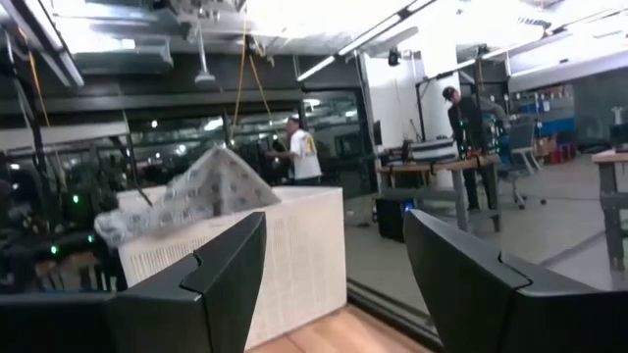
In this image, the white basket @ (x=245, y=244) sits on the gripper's left.
